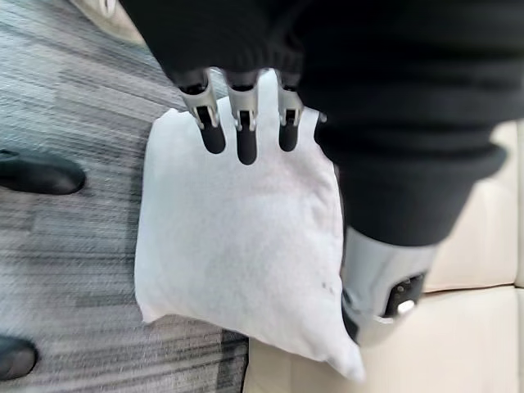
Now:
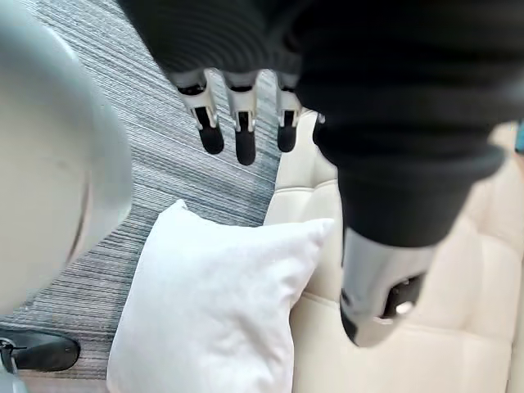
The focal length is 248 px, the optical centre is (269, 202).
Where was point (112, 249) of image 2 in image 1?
[108, 165]
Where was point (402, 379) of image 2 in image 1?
hidden
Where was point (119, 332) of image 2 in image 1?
[140, 239]
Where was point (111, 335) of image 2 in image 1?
[129, 257]
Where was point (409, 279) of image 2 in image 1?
on the gripper
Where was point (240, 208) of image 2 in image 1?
hidden
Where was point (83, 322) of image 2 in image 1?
[94, 245]
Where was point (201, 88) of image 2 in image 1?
on the gripper
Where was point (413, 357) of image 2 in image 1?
hidden
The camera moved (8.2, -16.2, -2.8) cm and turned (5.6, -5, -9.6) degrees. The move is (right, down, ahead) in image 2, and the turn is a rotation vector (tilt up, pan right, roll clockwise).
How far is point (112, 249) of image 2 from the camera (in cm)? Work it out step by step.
In image 1: (108, 165)
Lens distortion: small
With the camera's turn undone = (108, 165) rotated by (-5.6, 5, 9.6) degrees = (145, 168)
Shift in y = 168 - 249 = -81 px
Pixels from centre = 168 - 202 = -34 px
Depth = (focal length · move down - pixels from centre · move ahead) / shift = (248 · (-16.2) - (-34) · (-2.8)) / (-81) = (-4017.6 - 95.2) / (-81) = -4112.8 / (-81) = 50.8 cm
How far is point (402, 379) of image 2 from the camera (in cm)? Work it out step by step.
In image 1: hidden, so can't triangulate
Depth ≈ 33.9 cm
